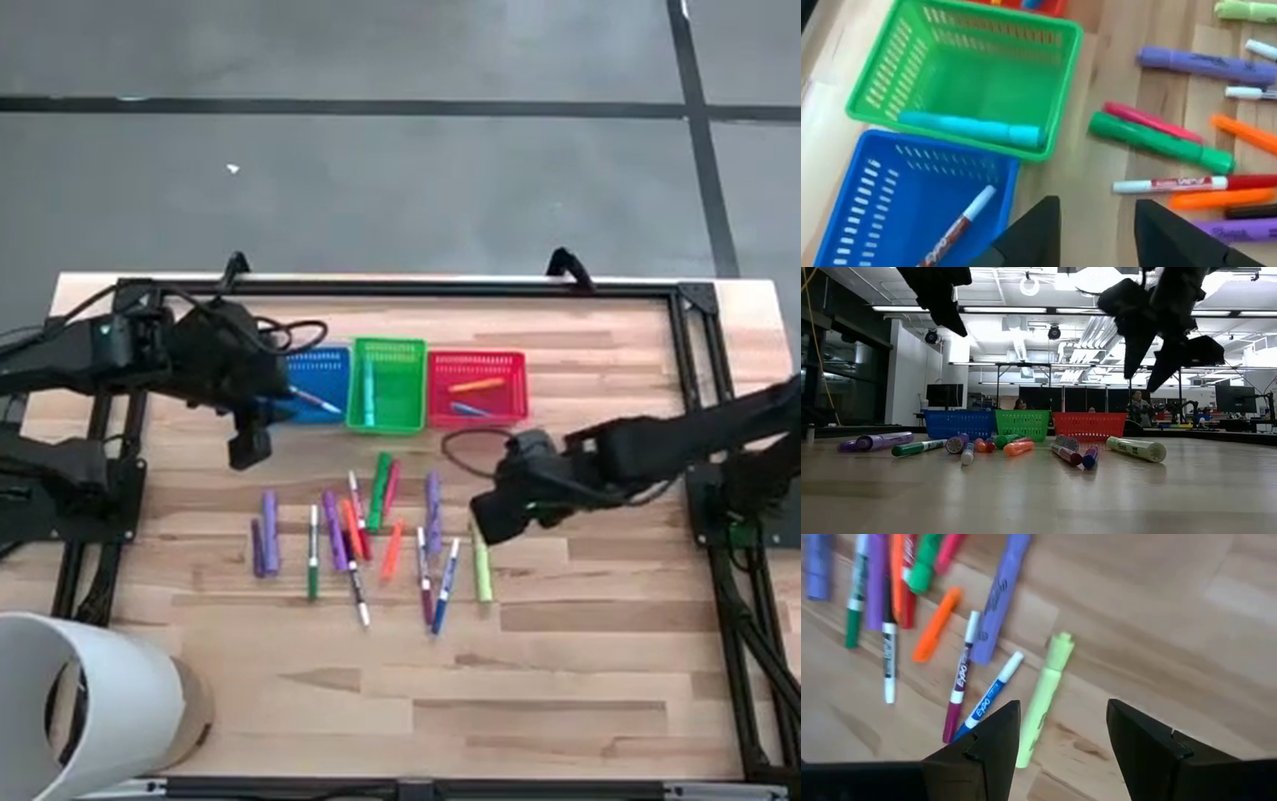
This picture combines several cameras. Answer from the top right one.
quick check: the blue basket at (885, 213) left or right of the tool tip I'd say left.
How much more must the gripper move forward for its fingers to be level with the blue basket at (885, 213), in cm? 17 centimeters more.
